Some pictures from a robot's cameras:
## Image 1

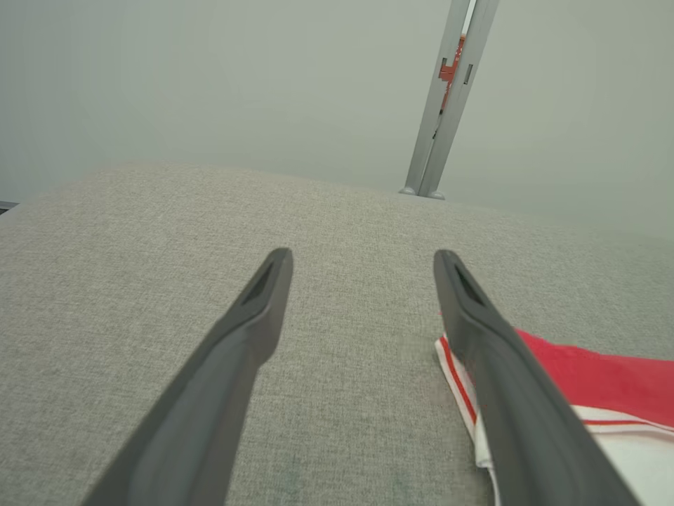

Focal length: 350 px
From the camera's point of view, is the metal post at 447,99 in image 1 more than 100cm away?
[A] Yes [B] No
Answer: [B]
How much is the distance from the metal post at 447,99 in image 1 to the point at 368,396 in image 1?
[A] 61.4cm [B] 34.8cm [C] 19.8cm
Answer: [A]
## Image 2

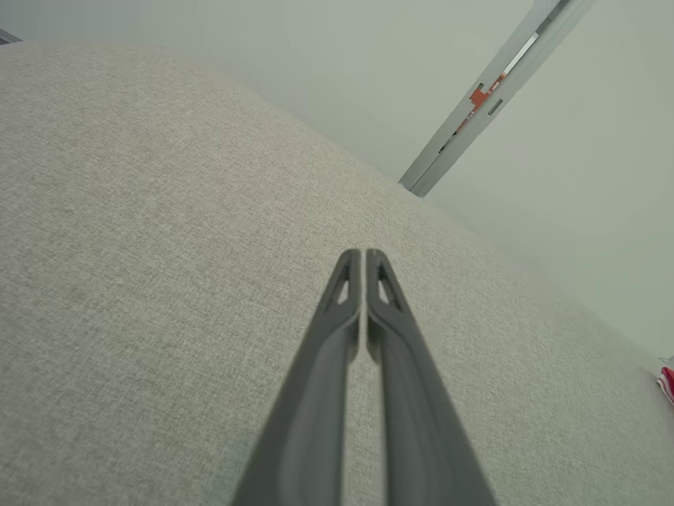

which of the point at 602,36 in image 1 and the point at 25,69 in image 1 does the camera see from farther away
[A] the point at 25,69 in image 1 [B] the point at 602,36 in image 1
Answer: [A]
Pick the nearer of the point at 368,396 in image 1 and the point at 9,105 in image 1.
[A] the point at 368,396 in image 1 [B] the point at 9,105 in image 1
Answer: [A]
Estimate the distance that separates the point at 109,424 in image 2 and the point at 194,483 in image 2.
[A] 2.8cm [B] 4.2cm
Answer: [B]
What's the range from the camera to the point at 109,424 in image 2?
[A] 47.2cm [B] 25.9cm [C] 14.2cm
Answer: [C]
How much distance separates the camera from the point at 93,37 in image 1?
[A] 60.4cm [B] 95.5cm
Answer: [A]
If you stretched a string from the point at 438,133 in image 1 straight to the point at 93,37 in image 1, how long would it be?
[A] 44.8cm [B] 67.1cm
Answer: [B]
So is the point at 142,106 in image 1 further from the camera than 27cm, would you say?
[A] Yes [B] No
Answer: [A]
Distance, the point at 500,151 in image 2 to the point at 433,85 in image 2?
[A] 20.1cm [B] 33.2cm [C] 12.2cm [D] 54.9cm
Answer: [A]
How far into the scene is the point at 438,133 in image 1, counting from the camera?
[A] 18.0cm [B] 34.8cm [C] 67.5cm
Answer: [C]
